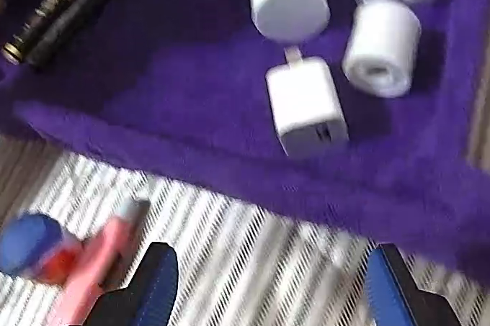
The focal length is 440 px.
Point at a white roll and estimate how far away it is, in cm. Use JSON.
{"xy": [385, 32], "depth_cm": 17.6}
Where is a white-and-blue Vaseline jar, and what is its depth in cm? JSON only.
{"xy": [290, 2], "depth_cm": 19.6}
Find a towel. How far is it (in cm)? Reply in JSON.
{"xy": [161, 87], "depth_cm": 22.8}
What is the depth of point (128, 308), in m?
0.087
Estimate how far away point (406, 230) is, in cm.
13.2
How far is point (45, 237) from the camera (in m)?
0.169
